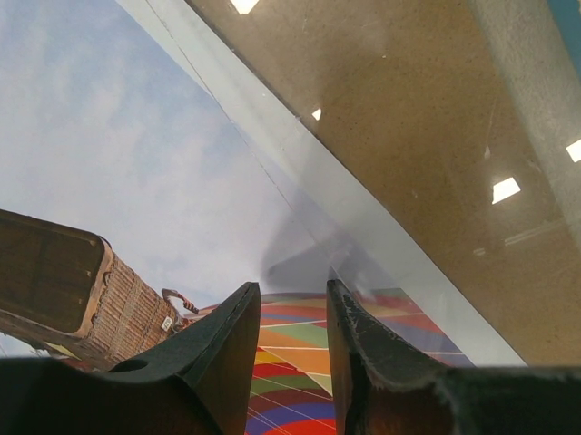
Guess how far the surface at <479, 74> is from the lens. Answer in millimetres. 104 millimetres
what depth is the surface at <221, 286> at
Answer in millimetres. 169 millimetres
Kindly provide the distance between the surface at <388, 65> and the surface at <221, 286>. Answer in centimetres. 11.0 centimetres
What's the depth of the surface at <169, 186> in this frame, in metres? 0.151 metres
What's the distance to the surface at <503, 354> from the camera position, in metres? 0.144 metres
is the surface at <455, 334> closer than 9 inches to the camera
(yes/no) yes
